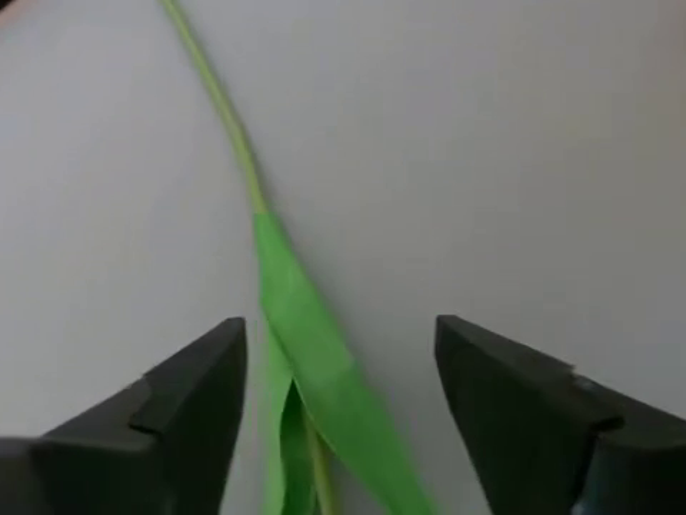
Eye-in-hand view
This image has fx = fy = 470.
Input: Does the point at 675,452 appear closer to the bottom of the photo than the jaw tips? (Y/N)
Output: Y
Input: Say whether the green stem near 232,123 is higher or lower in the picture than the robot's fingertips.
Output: higher
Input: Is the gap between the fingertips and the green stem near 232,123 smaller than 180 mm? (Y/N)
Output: Y
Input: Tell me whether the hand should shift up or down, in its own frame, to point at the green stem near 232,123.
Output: up
